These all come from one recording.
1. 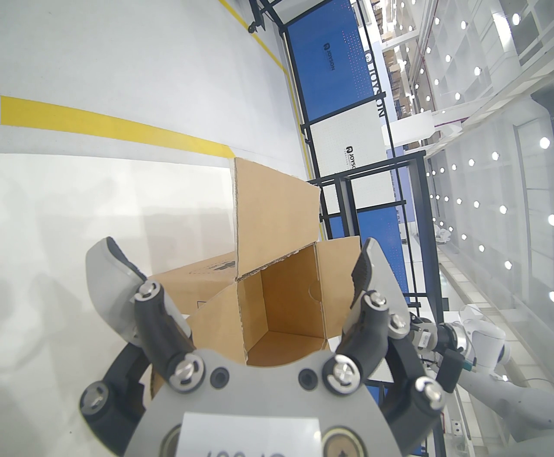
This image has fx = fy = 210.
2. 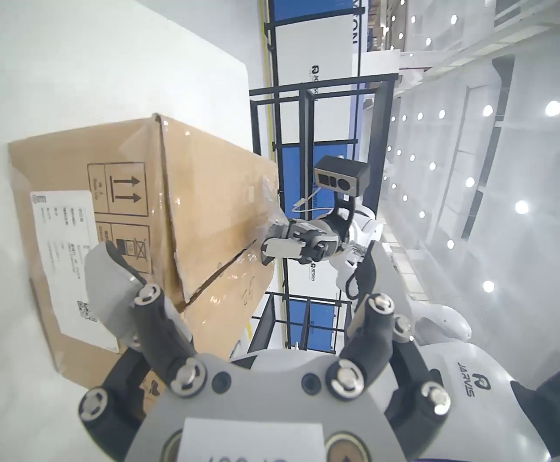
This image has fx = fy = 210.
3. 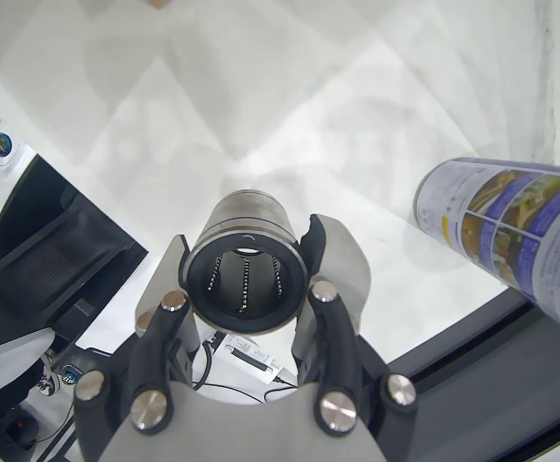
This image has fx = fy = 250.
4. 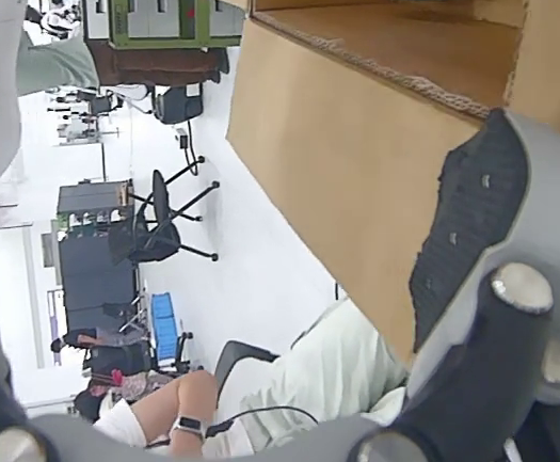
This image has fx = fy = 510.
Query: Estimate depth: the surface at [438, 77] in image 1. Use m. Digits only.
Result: 3.89
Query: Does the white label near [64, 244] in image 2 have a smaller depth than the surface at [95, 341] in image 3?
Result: Yes
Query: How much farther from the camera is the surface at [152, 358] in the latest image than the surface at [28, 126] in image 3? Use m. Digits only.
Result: 4.34
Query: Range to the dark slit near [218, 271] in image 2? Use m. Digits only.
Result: 0.19
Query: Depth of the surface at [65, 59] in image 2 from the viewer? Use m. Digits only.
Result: 0.18
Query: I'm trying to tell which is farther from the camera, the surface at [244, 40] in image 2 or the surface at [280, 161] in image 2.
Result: surface at [280, 161] in image 2
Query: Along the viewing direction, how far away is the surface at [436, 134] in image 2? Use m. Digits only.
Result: 4.30
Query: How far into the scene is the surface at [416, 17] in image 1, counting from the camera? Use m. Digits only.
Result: 3.39
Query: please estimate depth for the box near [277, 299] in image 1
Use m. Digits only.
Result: 0.52
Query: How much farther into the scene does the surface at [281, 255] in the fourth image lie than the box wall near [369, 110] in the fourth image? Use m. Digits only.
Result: 2.28
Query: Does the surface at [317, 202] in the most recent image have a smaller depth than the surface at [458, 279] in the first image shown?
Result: Yes
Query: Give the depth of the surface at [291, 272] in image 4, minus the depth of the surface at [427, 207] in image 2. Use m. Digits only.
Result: -2.22
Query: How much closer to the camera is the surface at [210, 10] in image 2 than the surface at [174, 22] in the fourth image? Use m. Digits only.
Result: 0.61
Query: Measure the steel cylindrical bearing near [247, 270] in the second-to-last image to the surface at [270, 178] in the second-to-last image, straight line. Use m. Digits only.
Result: 0.11
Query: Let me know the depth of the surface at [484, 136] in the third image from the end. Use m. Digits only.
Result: 3.64
